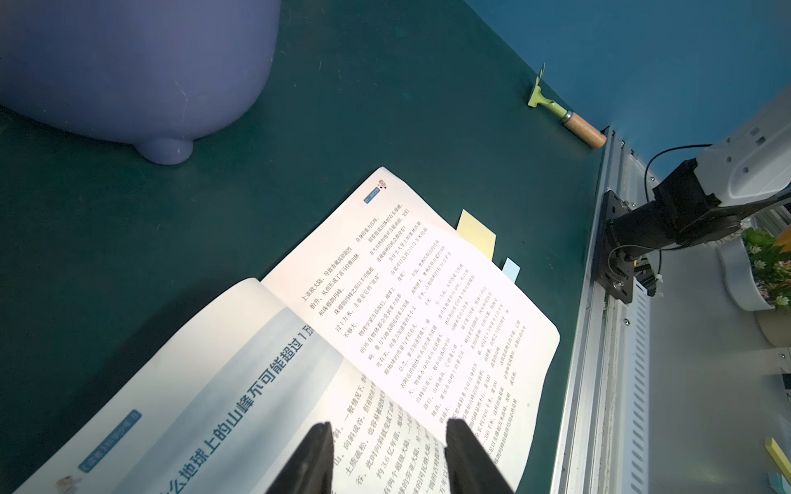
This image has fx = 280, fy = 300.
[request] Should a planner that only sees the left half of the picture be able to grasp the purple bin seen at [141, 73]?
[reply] Yes.
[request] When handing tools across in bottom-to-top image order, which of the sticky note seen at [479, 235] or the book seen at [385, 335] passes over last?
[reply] The sticky note.
